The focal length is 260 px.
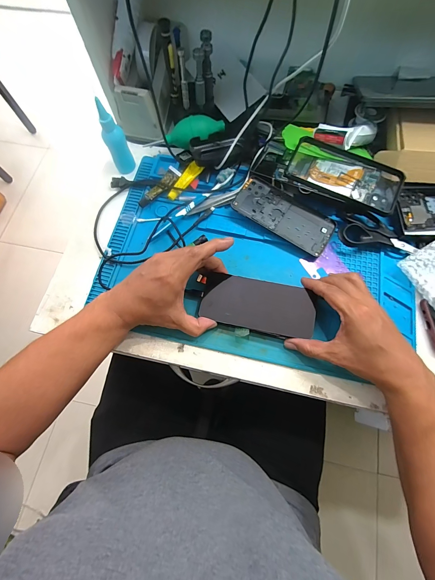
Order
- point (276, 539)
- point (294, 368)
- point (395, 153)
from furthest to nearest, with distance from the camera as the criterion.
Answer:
point (395, 153) → point (294, 368) → point (276, 539)

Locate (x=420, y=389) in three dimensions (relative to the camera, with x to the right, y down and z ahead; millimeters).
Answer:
(219, 108, 285)

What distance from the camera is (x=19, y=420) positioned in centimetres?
30.4

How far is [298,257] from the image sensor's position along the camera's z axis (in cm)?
41.9

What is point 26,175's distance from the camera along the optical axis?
1.465m

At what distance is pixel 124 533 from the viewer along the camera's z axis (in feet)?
0.786

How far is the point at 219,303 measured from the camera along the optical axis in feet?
1.511

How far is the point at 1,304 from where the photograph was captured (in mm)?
1325

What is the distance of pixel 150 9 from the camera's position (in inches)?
17.85

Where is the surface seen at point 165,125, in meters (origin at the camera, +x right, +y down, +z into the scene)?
(-0.098, -0.309, 0.494)

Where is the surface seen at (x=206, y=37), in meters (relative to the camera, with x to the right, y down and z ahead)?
(-0.017, -0.386, 0.402)

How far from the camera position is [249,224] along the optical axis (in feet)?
1.404

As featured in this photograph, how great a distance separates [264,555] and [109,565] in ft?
0.426

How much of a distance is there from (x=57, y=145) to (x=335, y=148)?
1.732 meters

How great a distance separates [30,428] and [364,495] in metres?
1.030

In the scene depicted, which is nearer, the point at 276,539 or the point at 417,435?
the point at 276,539

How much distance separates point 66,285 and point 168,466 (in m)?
0.301

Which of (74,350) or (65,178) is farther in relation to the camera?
(65,178)

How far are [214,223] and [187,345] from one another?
200 millimetres

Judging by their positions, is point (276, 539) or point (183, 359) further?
point (183, 359)

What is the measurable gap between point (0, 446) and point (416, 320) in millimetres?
560

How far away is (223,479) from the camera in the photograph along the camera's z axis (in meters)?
0.313

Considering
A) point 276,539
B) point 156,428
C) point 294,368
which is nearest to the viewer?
point 276,539
